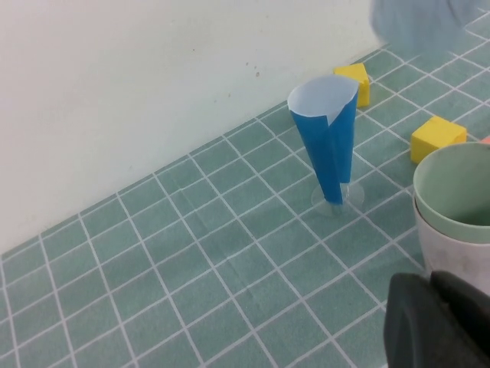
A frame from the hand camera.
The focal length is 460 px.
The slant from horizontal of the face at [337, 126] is 82°.
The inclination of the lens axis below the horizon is 43°.
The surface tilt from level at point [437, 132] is 2°.
